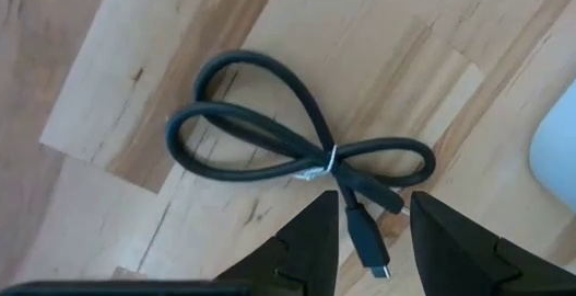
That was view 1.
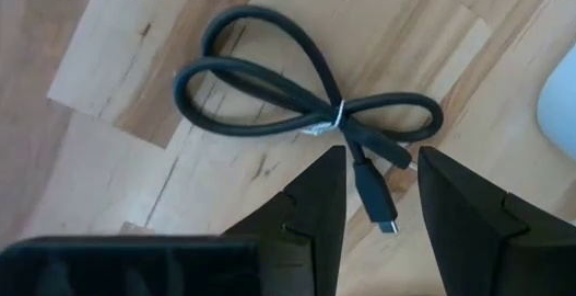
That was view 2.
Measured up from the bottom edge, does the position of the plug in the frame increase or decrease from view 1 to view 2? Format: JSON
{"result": "increase"}
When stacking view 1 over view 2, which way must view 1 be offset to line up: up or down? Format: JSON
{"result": "up"}
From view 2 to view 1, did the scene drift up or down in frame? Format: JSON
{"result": "down"}
